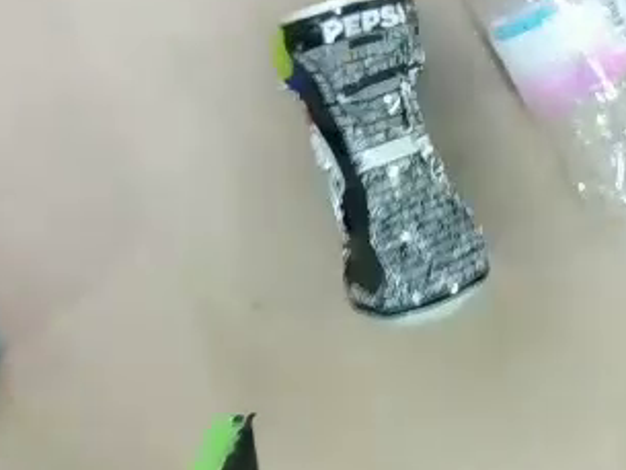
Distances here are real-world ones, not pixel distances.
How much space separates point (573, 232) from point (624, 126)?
0.066 metres

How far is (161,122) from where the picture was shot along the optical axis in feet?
0.883

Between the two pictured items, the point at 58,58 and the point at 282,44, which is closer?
the point at 282,44

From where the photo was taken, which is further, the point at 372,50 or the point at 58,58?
the point at 58,58

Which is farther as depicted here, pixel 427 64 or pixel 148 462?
pixel 148 462

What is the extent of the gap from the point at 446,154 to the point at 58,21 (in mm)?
156

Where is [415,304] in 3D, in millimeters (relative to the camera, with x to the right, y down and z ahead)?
(33, 23, 236)

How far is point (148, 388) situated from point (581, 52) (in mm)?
207

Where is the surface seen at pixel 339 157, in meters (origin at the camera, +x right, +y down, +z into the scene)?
(0.009, -0.026, 0.244)

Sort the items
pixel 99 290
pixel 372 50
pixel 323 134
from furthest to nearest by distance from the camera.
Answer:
pixel 99 290 > pixel 323 134 > pixel 372 50

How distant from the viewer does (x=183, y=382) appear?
0.954 feet

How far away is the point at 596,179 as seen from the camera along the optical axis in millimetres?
251

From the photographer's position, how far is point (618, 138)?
235 mm

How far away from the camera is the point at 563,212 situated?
0.285 metres

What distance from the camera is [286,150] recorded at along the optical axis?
0.899ft

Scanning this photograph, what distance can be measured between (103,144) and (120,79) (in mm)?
25

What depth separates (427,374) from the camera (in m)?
0.297

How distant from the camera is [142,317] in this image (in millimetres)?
284

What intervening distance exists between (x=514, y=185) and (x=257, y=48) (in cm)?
11.2

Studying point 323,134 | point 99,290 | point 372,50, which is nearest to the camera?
point 372,50

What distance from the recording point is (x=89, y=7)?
25.8 centimetres

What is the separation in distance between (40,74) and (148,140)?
0.162 ft

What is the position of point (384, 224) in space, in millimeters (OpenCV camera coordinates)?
(23, -3, 238)
